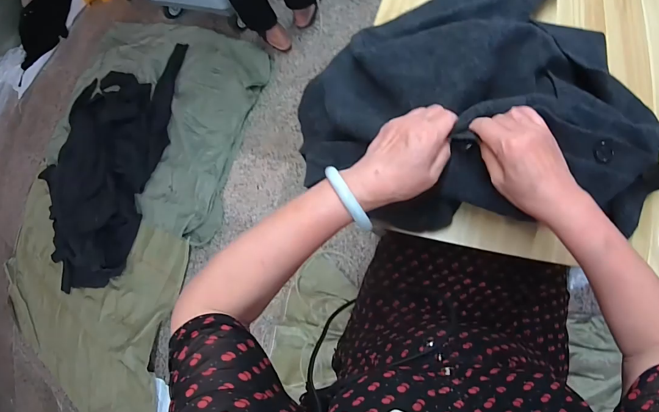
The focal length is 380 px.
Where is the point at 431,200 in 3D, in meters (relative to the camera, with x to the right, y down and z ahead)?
(0.110, -0.005, 0.398)

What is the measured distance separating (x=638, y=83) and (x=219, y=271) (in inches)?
23.59

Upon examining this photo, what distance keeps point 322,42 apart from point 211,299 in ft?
4.18

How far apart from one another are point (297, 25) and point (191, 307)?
1.34 m

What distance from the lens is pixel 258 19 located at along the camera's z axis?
122.3 cm

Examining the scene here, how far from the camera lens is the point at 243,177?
133.0 cm

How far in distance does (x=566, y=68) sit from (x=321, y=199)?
13.64 inches

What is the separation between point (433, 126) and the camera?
32.5 centimetres

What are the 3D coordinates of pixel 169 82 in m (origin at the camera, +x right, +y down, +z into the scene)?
(-0.726, -0.518, 1.499)

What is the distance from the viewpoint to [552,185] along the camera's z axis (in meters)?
0.28

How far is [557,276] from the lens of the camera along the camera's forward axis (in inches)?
20.50

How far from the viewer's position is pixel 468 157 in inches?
14.21

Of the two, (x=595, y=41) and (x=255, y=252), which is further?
(x=595, y=41)

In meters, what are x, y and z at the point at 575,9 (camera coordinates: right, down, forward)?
(0.378, -0.310, 0.441)

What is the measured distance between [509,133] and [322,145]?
22.7 cm

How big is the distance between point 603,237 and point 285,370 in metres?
1.03

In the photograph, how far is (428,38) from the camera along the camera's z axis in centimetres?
39.2

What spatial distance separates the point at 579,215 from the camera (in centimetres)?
27.2

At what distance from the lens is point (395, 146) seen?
0.33 m
